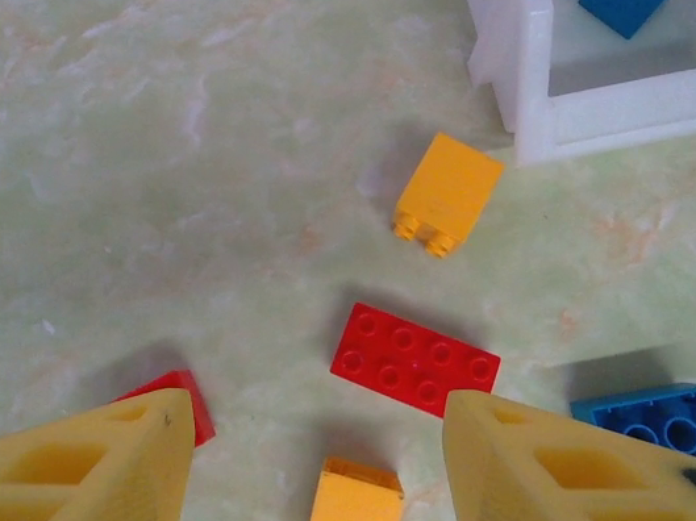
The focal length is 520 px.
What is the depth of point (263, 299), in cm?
24.2
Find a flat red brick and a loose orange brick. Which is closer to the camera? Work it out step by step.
Flat red brick: at (416, 358), depth ≈ 21.1 cm
Loose orange brick: at (354, 503), depth ≈ 18.9 cm
Compare the depths: 18.9 < 21.1
Answer: loose orange brick
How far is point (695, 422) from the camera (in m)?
0.199
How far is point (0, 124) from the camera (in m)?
0.276
